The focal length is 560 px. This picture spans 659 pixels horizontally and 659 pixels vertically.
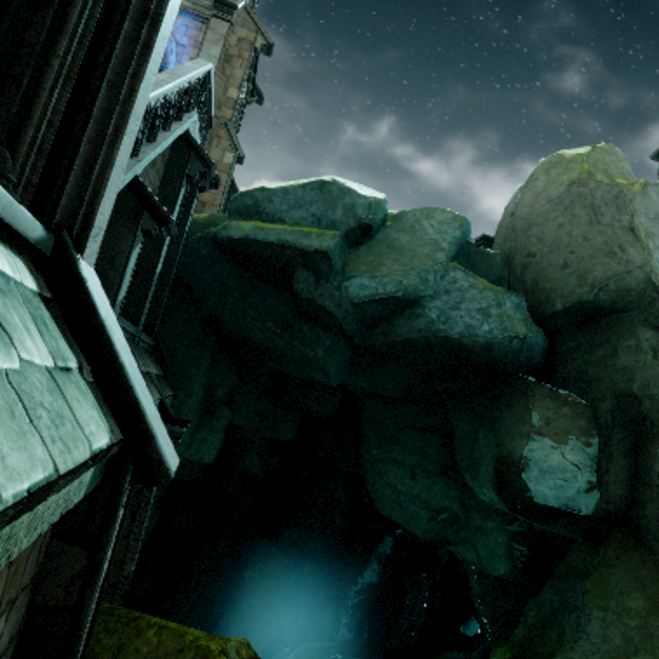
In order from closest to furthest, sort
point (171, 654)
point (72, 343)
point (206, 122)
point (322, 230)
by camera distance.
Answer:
point (72, 343), point (171, 654), point (322, 230), point (206, 122)

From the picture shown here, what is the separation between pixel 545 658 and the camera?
1210 centimetres

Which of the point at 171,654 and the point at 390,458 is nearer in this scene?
the point at 171,654

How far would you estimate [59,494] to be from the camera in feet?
9.15

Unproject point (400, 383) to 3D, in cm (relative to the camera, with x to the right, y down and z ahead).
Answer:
(207, 147, 1553)

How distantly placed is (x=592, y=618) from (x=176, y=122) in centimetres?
1337

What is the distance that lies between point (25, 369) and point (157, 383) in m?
10.1

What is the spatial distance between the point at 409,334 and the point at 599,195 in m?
5.67

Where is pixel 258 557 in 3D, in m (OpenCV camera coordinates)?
(-2.76, 9.39, 24.42)

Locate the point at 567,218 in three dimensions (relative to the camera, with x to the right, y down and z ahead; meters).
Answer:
(5.69, -2.66, 12.46)

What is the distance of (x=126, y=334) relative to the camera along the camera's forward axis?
11.1 m

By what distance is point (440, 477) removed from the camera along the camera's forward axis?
55.2 feet

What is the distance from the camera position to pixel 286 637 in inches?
1034

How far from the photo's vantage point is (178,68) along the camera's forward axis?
36.5 feet

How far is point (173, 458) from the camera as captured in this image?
4347mm

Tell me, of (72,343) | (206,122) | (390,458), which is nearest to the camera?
(72,343)

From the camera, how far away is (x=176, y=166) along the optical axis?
12.5 meters

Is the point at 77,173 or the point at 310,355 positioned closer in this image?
the point at 77,173

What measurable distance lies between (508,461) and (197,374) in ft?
28.4

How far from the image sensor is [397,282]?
1358cm

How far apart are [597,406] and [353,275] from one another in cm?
654

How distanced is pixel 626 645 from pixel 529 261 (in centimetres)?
832

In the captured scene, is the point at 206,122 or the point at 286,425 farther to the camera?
the point at 286,425
